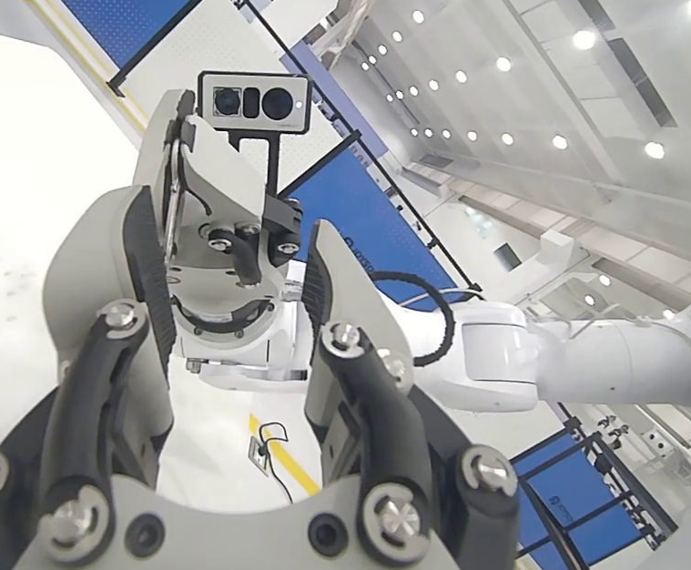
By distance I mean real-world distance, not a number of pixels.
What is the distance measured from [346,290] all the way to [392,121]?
6.974 meters

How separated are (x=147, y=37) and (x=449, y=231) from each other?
4903mm

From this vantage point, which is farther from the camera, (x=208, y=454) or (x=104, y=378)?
(x=208, y=454)

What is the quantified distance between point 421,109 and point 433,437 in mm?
7101

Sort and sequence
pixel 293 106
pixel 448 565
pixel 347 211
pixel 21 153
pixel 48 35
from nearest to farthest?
pixel 448 565 < pixel 293 106 < pixel 21 153 < pixel 48 35 < pixel 347 211

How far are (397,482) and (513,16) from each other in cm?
557.8

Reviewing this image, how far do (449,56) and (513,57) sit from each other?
3.373ft

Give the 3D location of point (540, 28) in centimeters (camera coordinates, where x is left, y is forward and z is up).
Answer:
(-196.1, 451.7, 256.4)

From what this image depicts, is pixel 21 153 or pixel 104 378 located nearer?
pixel 104 378

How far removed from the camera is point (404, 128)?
6.680m

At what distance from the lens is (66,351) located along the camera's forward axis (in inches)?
3.44

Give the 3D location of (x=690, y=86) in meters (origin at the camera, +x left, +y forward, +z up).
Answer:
(-2.886, 3.957, 1.662)

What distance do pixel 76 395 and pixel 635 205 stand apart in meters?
6.467

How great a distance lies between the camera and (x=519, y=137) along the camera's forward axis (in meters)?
6.314

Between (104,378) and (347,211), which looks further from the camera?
(347,211)

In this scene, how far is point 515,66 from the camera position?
16.938 feet

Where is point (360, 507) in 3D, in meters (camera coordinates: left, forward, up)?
(-0.002, 0.067, -0.032)

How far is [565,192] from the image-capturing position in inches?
246.74

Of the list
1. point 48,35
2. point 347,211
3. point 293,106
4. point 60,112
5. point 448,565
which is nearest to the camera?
point 448,565

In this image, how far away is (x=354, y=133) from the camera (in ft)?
9.778

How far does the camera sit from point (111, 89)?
102.33 inches

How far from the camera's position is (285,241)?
18.2 cm

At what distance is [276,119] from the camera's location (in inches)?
9.36
